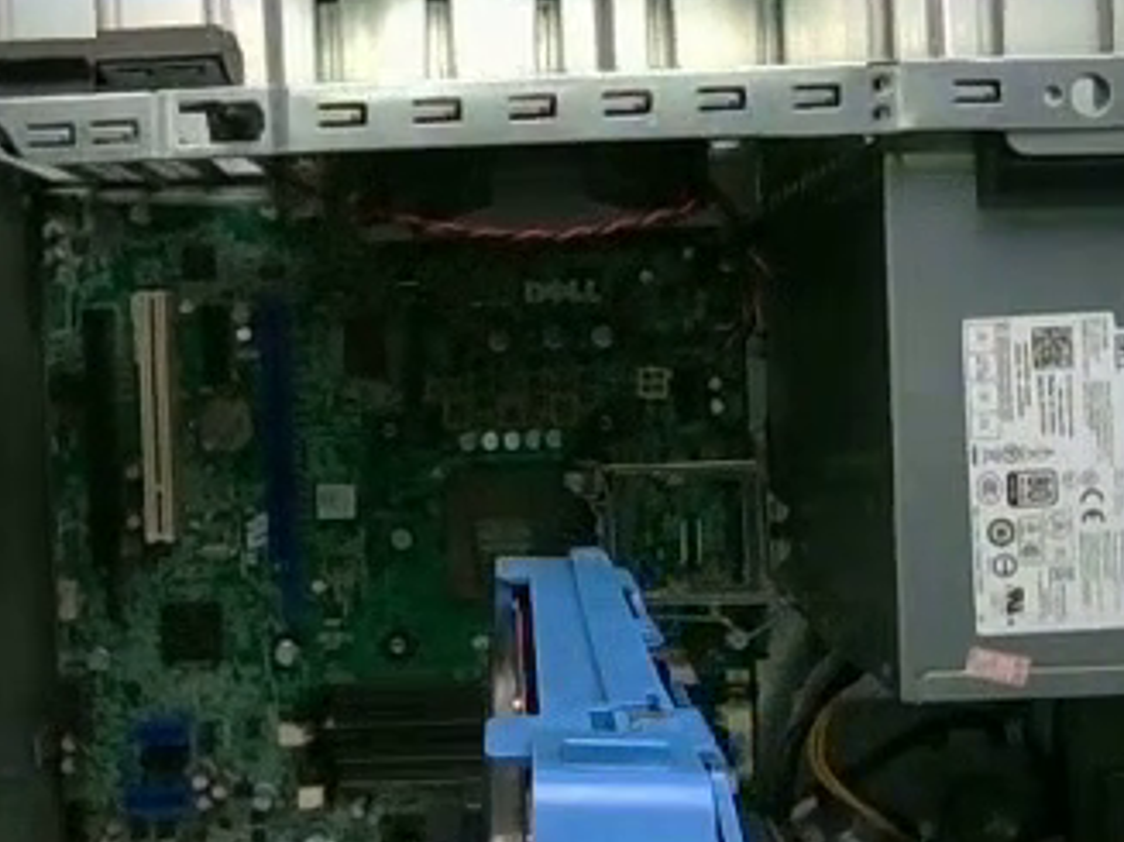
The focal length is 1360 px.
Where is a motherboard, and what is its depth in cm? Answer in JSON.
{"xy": [317, 417], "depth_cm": 47.3}
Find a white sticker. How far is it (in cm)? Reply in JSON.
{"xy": [1050, 383], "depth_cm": 33.1}
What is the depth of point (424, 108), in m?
0.316
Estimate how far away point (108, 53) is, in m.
0.335
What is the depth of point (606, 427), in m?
0.469
